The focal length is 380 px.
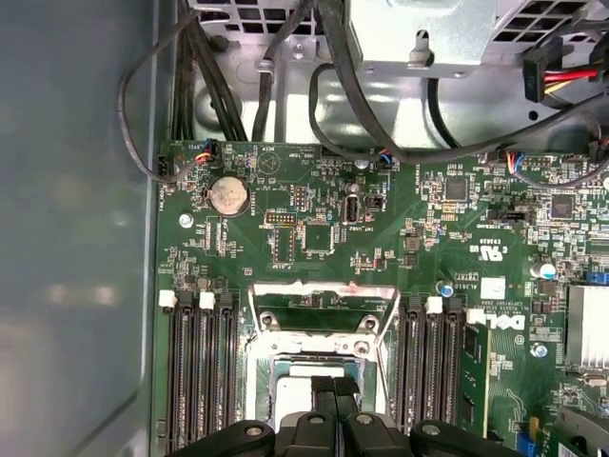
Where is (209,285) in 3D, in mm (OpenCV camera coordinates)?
(-52, 28, 206)

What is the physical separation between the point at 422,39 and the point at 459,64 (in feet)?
0.048

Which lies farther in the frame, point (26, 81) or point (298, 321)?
point (298, 321)

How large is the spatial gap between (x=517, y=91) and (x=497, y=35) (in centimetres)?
3.5

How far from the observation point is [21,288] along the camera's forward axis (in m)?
0.114

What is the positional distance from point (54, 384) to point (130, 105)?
0.402 feet

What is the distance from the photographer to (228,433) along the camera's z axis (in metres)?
0.095

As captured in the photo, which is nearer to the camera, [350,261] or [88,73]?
[88,73]

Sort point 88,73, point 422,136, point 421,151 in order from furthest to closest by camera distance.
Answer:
point 422,136 > point 421,151 > point 88,73

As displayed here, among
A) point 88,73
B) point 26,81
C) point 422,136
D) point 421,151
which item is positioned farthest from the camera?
point 422,136

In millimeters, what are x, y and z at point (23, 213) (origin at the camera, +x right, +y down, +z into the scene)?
(-86, -6, 114)

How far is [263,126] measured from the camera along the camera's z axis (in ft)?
0.719

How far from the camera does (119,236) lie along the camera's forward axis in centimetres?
17.3

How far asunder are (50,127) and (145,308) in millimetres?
107

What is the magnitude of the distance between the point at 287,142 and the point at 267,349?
11.2 cm

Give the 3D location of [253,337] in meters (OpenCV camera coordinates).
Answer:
(-0.028, 0.056, 0.204)

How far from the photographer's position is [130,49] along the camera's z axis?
17.5cm

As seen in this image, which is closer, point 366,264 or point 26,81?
point 26,81

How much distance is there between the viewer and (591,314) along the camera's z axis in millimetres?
193

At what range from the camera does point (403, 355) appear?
0.202 meters

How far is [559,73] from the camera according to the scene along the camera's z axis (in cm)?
16.3

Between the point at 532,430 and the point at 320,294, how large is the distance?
13.2 cm

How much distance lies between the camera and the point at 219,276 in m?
0.206
